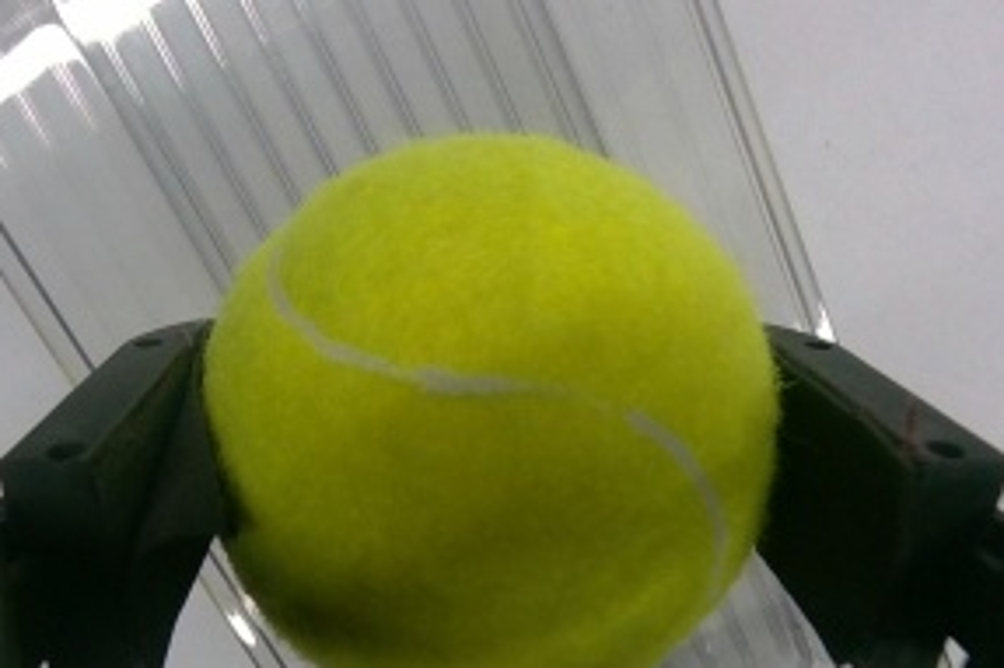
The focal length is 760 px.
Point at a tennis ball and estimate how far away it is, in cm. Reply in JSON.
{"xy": [495, 421], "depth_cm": 6.5}
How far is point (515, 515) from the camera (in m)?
0.068
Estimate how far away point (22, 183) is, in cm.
16.8
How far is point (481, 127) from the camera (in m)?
0.166
